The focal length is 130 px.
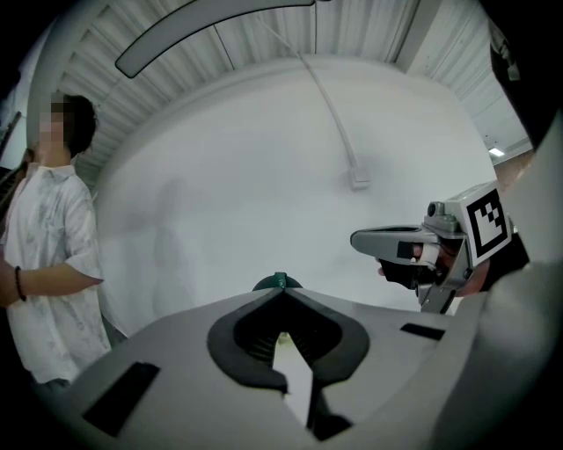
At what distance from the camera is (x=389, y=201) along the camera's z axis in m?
0.490

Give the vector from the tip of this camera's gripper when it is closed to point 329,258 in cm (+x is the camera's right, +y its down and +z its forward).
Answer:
(18.7, 9.1, 40.4)

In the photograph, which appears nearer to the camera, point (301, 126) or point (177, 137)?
point (301, 126)

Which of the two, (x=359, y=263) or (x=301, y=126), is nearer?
(x=359, y=263)

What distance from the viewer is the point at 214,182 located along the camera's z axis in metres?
0.608

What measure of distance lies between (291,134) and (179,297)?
1082 millimetres

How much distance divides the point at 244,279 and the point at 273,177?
47.6 cm

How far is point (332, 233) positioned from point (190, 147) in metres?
0.932

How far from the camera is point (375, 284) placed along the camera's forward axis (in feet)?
1.558

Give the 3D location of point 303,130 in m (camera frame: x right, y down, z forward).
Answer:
(0.104, -0.454, 0.563)

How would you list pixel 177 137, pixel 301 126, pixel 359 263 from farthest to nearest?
pixel 177 137 → pixel 301 126 → pixel 359 263

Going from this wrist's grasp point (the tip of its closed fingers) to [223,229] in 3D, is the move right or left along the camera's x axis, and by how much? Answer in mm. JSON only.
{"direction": "left", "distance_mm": 275}

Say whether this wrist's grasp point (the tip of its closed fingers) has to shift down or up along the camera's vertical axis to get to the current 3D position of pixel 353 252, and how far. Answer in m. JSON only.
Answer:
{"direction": "down", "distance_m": 0.067}

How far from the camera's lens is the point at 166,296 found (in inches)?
24.34

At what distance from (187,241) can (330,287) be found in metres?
0.726

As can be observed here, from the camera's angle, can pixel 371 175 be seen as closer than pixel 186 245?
Yes

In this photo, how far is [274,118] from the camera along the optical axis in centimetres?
59.0

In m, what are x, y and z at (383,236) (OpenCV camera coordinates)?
(0.121, 0.016, 0.135)

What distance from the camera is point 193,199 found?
620 mm

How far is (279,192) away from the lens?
22.01 inches

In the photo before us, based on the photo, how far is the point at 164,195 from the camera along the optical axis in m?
0.658

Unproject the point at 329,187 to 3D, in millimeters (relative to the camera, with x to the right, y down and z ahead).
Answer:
(201, -152, 531)

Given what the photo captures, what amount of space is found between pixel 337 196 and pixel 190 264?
0.786 meters

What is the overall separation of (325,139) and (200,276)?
35.90 inches

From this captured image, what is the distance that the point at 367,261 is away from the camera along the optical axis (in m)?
0.489

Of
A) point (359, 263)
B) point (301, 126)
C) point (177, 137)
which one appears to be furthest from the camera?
point (177, 137)

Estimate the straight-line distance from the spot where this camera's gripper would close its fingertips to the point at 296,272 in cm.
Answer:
44.7
